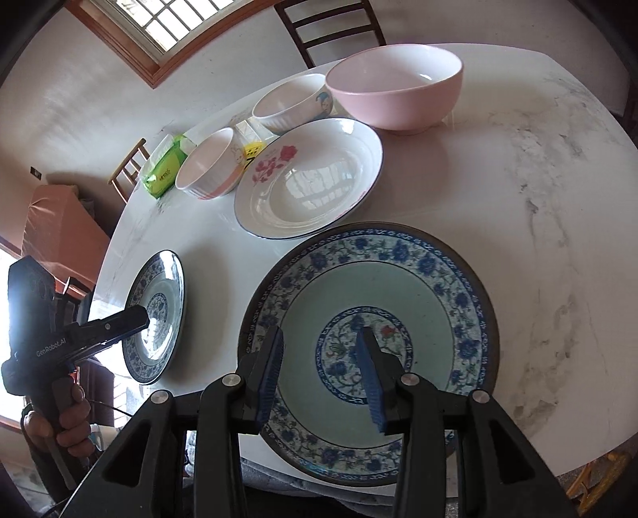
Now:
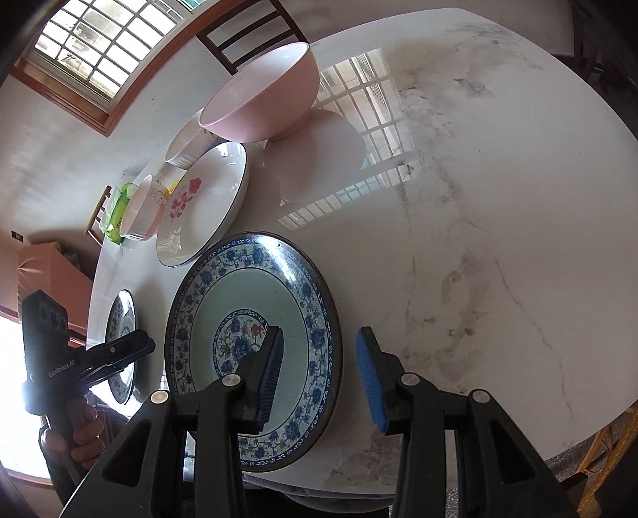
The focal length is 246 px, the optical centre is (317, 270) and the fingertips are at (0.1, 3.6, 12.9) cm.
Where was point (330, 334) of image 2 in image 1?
[487, 346]
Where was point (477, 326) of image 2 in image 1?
[572, 351]
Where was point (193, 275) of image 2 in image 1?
[301, 254]
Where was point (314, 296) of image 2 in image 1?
[471, 307]
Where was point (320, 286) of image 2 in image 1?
[482, 299]
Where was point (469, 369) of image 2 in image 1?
[562, 385]
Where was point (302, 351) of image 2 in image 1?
[444, 360]
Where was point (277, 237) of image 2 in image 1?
[432, 238]
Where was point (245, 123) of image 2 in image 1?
[387, 108]
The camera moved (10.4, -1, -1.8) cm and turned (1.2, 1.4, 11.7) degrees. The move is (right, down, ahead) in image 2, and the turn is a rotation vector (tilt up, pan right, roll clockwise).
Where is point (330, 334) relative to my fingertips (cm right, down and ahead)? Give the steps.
Match in image 1: (487, 346)
Lens distortion: too large to triangulate
Depth by eye: about 14.1 cm
Right of the camera = (x - centre x) * depth / focal length = (330 - 317) * 14.1 / 246 = 0.7 cm
Down from the camera = (y - centre y) * depth / focal length = (334 - 270) * 14.1 / 246 = 3.7 cm
Offset = (right, down, depth) - fingertips = (0.7, 3.7, 14.1) - (0.1, 3.6, 12.9) = (0.6, 0.1, 1.2) cm
Between the fingers? maybe
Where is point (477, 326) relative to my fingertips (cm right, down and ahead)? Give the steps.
Match in image 1: (572, 351)
Lens distortion: too large to triangulate
Depth by eye: about 12.1 cm
Right of the camera: about 9.5 cm
Down from the camera: about 3.3 cm
Offset = (right, down, depth) - fingertips = (9.5, 3.3, 12.1) - (0.1, 3.6, 12.9) = (9.4, -0.3, -0.8) cm
Between the fingers? no
